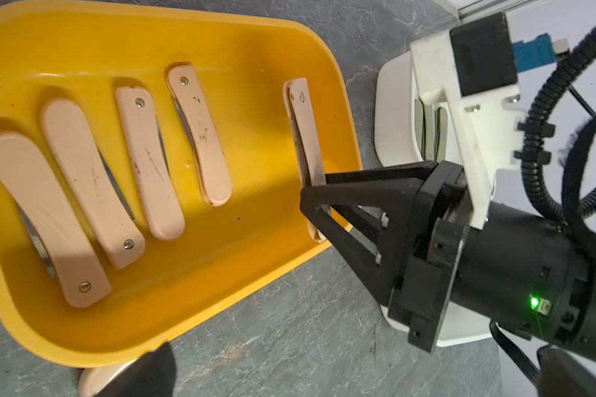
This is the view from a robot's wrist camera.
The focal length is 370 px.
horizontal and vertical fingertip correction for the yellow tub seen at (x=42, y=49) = 0.16 meters to the left, 0.05 meters up.
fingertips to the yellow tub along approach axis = 0.14 meters.
